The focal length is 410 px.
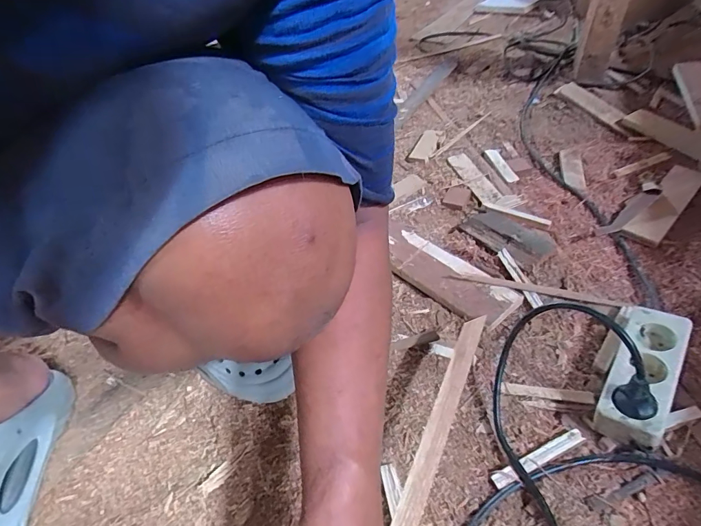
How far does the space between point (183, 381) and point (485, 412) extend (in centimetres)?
37.3

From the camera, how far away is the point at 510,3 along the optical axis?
145.4cm

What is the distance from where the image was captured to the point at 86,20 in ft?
0.539

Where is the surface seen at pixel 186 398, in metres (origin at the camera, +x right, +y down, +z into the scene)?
(-0.204, 0.168, 0.507)

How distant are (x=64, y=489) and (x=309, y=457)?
356mm

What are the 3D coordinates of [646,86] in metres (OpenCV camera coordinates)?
(0.698, -0.417, 0.962)

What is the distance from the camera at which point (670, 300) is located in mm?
533

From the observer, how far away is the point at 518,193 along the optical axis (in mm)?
735

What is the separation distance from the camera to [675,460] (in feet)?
1.337

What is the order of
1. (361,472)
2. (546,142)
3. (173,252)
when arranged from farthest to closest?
(546,142)
(361,472)
(173,252)

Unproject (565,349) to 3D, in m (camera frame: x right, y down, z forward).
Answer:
(0.267, 0.107, 0.506)

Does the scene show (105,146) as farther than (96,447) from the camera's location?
No

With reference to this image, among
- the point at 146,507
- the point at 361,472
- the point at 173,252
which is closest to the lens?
the point at 173,252

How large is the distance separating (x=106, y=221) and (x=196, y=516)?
0.392 metres

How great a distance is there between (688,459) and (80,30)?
58.9 cm

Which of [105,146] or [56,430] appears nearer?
[105,146]

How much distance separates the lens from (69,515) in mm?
426

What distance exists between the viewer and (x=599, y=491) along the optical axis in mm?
395

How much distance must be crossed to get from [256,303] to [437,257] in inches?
18.91

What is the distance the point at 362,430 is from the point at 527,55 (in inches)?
47.79

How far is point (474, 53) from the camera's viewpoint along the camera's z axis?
125.3cm

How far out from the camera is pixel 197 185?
5.40 inches

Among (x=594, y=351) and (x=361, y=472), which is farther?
(x=594, y=351)
